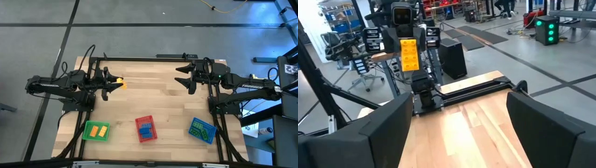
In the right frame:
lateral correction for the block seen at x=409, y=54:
left
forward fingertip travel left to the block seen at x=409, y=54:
26.0 centimetres
